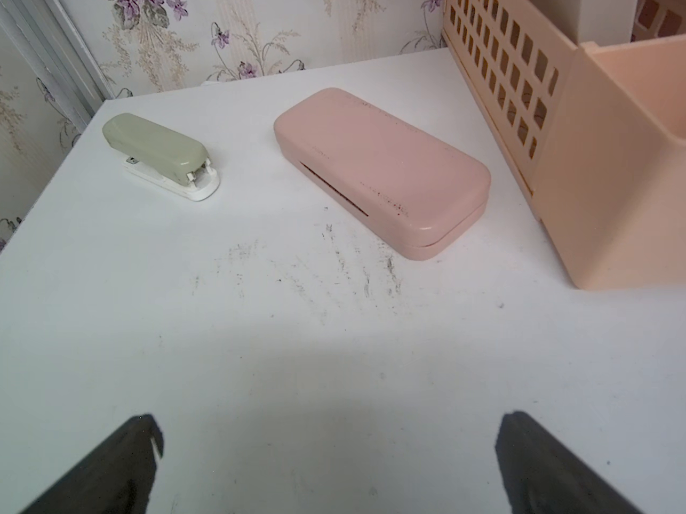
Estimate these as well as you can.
[INFO] width of the smooth matt pink case in scene: 72 mm
[INFO] the smooth matt pink case depth value: 233 mm
